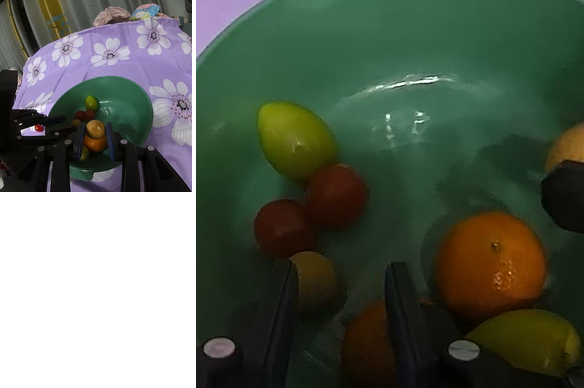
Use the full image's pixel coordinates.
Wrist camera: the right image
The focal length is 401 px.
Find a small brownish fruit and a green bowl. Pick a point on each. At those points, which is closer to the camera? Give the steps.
Small brownish fruit: at (316, 280), depth ~ 15.7 cm
Green bowl: at (409, 21), depth ~ 19.5 cm
Compare the depths: 15.7 < 19.5
Closer: small brownish fruit
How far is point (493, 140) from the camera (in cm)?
20.2
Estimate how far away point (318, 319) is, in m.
0.16
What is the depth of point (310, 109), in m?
0.20
